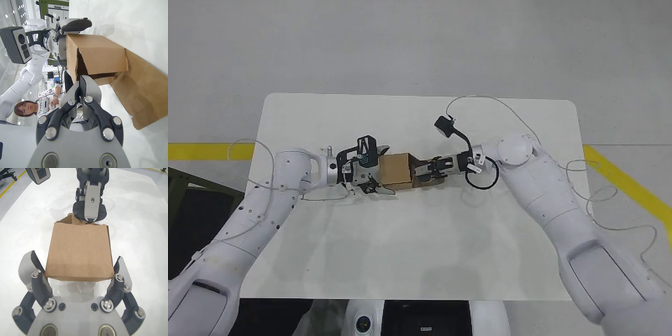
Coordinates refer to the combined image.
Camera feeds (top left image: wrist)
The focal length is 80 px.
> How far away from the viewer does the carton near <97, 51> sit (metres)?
Approx. 0.102 meters.
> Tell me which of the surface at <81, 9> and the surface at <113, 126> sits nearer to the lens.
The surface at <113, 126>.
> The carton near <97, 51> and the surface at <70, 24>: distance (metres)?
Approx. 0.067 meters.
